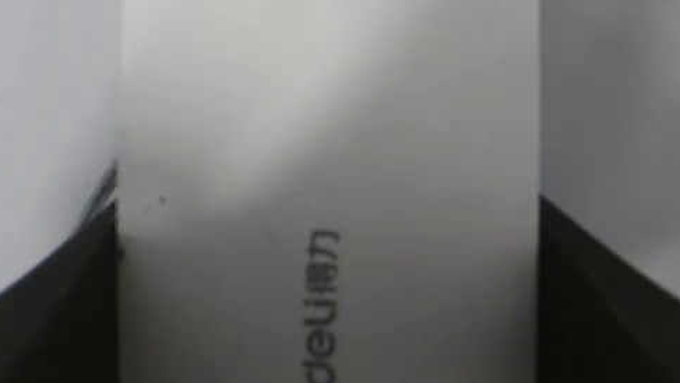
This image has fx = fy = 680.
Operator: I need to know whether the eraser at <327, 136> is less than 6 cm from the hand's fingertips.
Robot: yes
